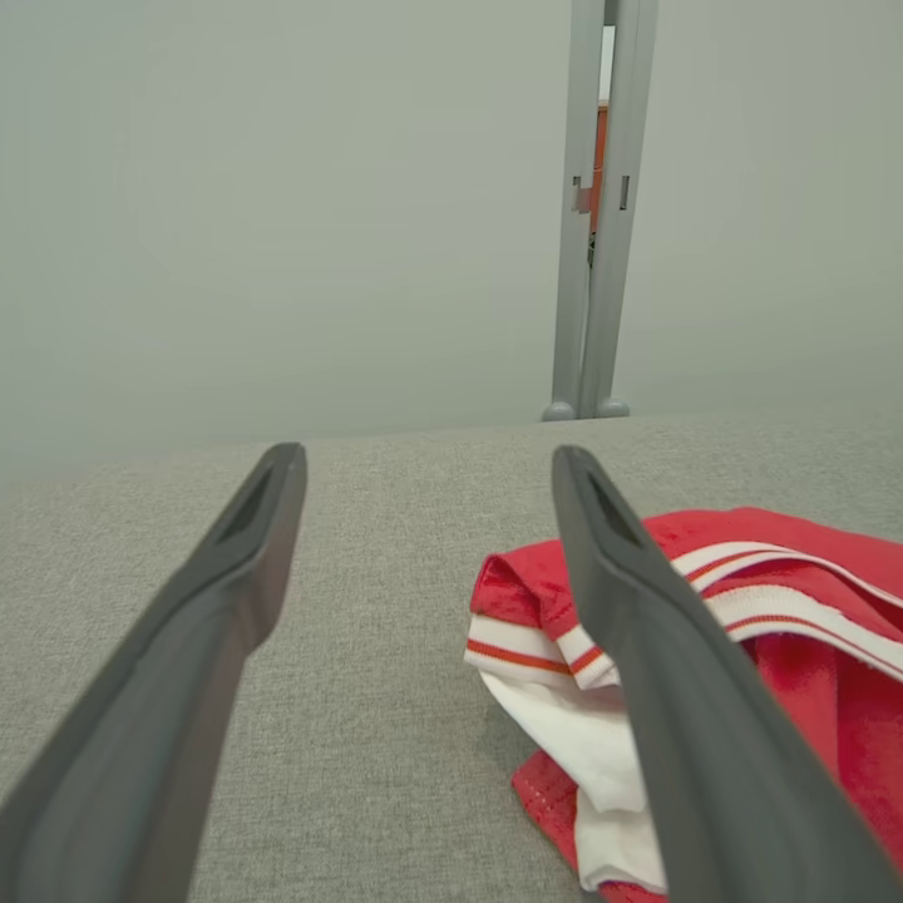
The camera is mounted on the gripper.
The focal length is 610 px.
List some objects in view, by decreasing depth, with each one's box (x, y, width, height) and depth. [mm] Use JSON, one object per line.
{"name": "gray metal frame", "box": [576, 0, 81, 418], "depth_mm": 680}
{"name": "gray metal frame", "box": [543, 0, 64, 421], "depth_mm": 572}

